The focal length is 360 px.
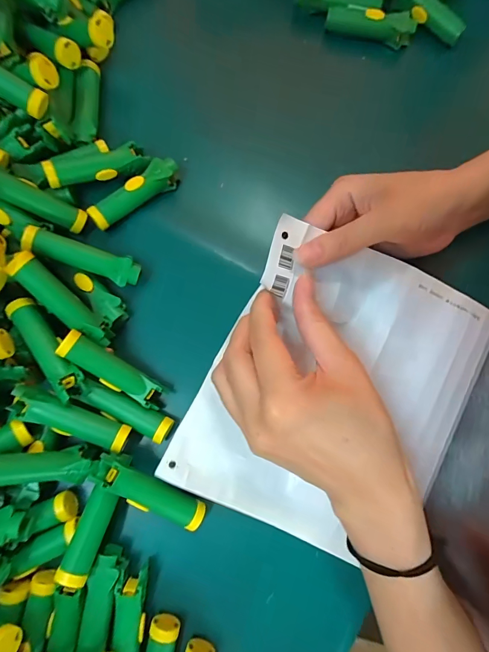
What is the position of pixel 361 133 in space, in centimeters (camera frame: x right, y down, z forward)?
(17.9, -29.5, 54.5)

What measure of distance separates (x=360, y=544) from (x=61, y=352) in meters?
0.223

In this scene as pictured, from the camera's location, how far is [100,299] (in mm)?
268

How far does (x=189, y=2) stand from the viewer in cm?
38.8

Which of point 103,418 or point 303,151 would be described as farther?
point 303,151

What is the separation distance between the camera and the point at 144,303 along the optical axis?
292 mm

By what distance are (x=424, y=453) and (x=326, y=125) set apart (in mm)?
492

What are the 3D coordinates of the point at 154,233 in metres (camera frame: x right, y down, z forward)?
(-0.078, -0.079, 0.306)

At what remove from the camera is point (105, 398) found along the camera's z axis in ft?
0.849

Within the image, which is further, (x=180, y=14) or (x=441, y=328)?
(x=180, y=14)

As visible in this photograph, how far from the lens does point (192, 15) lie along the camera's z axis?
40.4cm

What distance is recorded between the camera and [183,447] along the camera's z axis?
0.242m

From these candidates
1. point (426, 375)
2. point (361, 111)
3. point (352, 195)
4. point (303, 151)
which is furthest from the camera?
point (303, 151)

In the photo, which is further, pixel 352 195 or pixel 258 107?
pixel 258 107

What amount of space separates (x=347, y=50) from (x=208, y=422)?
36.7 centimetres

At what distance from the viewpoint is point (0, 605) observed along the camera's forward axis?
0.748 feet

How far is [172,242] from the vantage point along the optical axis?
310mm

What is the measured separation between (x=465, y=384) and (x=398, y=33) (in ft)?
1.011

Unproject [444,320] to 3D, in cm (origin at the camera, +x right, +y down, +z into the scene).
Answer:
(14.4, -0.4, 25.7)

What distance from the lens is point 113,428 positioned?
0.249 meters

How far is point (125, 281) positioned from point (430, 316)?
0.227 metres

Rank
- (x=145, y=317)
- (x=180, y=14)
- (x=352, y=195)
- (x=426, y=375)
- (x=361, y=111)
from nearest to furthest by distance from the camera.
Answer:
(x=352, y=195), (x=426, y=375), (x=145, y=317), (x=180, y=14), (x=361, y=111)

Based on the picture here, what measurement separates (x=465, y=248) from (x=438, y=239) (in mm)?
81
